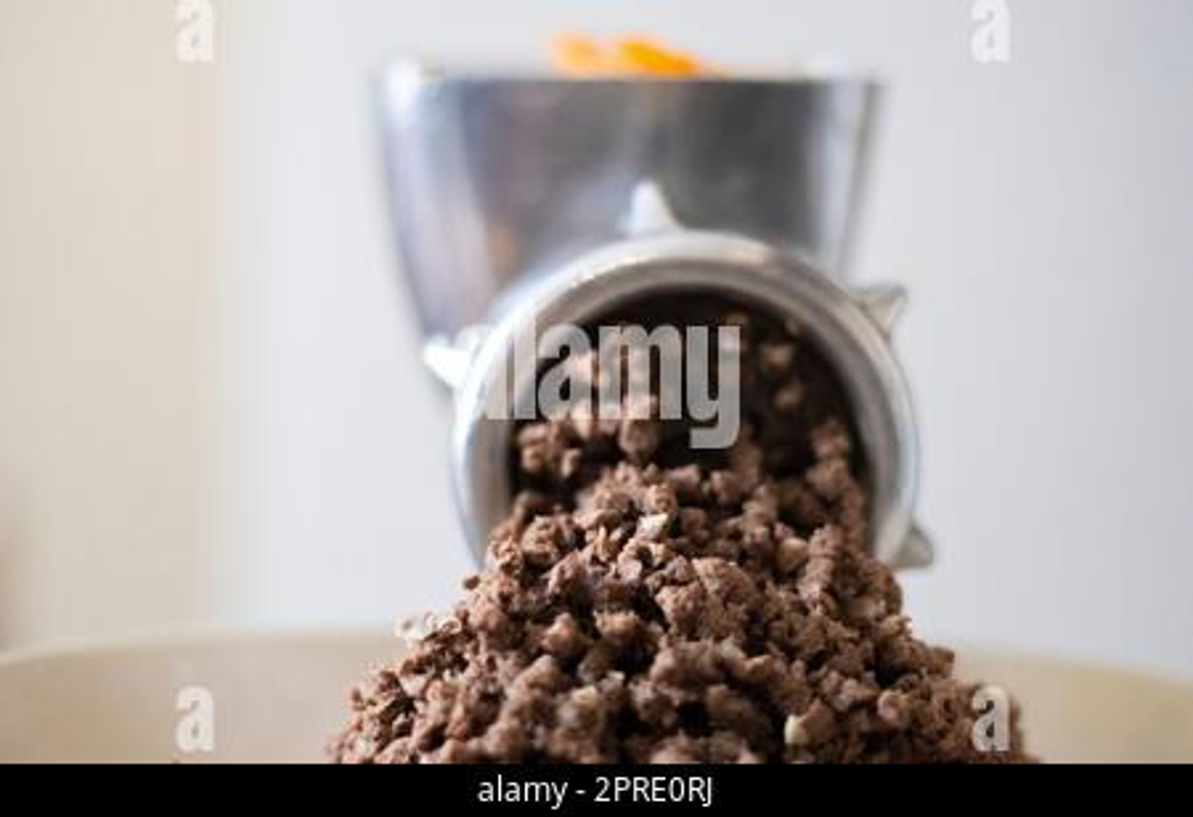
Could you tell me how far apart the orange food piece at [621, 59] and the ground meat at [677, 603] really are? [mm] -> 180
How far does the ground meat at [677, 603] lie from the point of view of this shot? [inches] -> 16.5
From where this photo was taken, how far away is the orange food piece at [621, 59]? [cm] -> 57.2
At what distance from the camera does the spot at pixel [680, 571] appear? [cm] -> 42.6
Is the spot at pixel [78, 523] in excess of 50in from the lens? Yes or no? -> No.
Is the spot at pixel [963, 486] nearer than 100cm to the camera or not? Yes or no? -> Yes.
